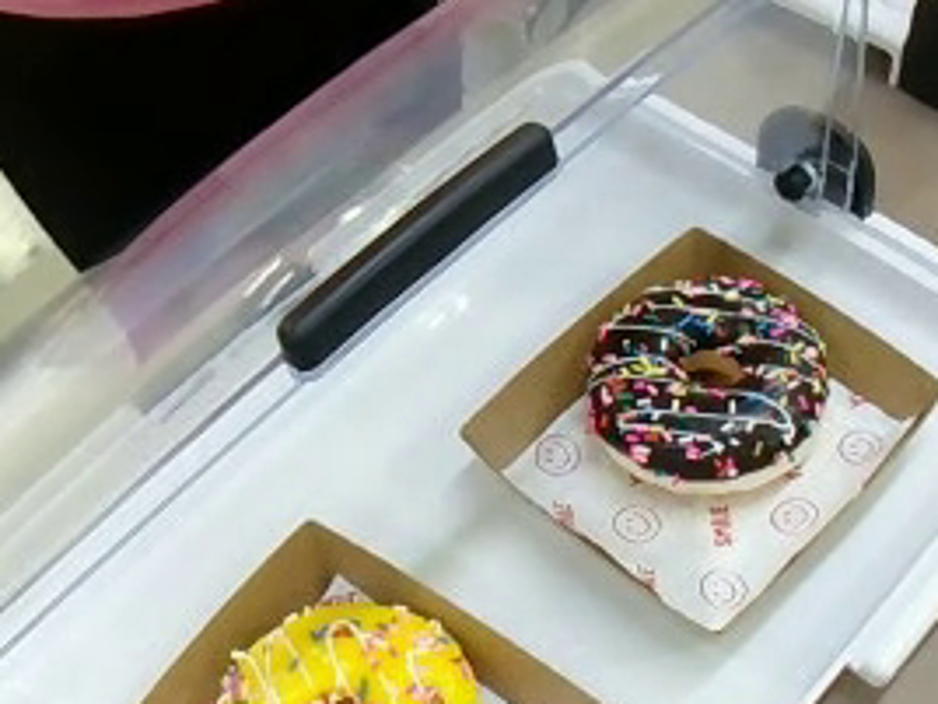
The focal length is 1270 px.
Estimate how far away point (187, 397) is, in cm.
31.7
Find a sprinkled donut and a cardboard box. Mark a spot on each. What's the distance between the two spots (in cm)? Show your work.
Sprinkled donut: pixel (705, 390), depth ≈ 47.1 cm
Cardboard box: pixel (316, 558), depth ≈ 46.2 cm
Gap in the image plane ≈ 15.7 cm
Depth gap = 47.1 − 46.2 = 0.9 cm
Straight-line distance = √(gap in the image plane² + depth gap²) = √(15.7² + 0.9²) = 15.7 cm
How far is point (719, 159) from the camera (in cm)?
55.4
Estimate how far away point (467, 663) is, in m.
0.452
